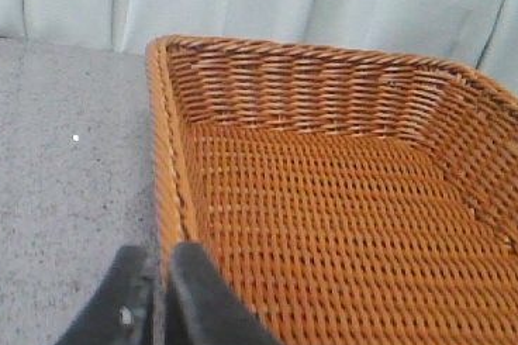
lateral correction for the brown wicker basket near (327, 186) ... right
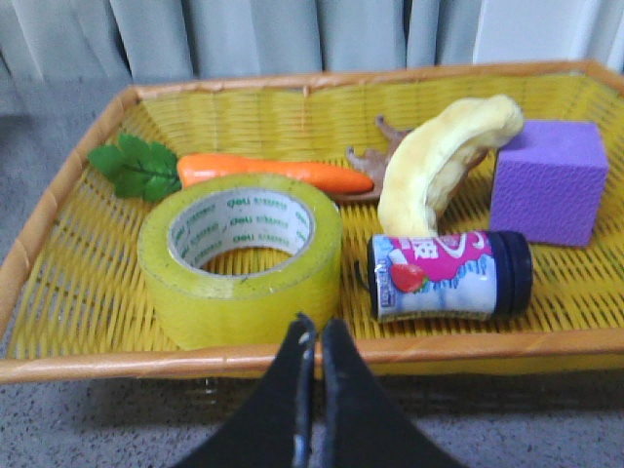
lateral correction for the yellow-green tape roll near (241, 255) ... left
